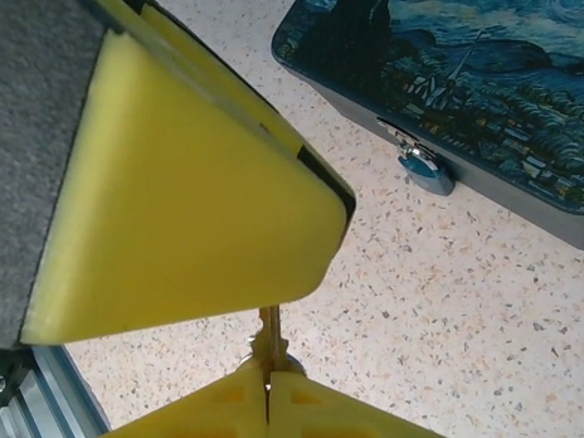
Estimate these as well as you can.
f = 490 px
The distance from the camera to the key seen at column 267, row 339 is 96 millimeters.
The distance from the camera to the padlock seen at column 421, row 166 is 245 millimeters.
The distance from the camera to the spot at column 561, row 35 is 179 millimeters.
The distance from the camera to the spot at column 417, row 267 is 262 millimeters.
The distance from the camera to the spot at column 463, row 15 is 200 millimeters.
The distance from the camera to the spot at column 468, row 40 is 197 millimeters.
